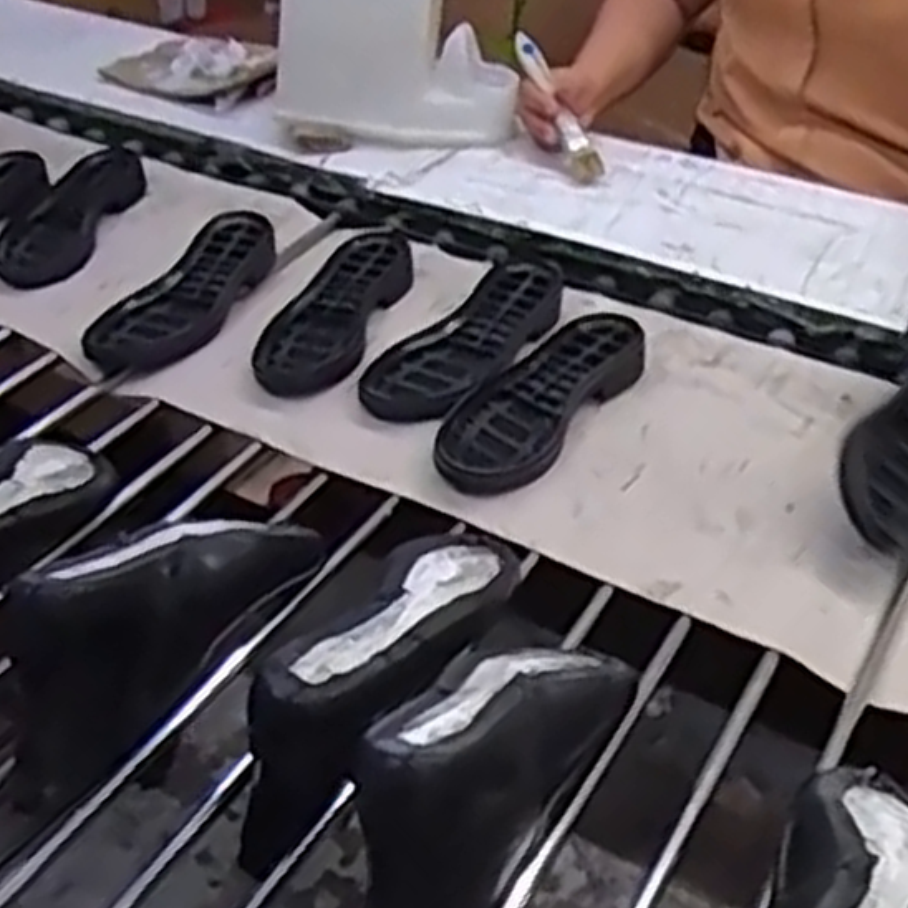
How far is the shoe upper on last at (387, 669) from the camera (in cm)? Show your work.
Opposite edges: (508, 550), (237, 859)
Real size ≈ 23.9 cm
Size in pixels = √((508 − 237)² + (859 − 550)²) = 411 px
Focal length ≈ 1260 px
Depth = focal length × real size ÷ size in pixels = 1260 × 23.9 ÷ 411 = 73.3 cm
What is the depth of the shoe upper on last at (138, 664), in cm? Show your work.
Opposite edges: (293, 524), (18, 805)
Real size ≈ 23.6 cm
Size in pixels = √((293 − 18)² + (805 − 524)²) = 393 px
Depth = focal length × real size ÷ size in pixels = 1260 × 23.6 ÷ 393 = 75.7 cm
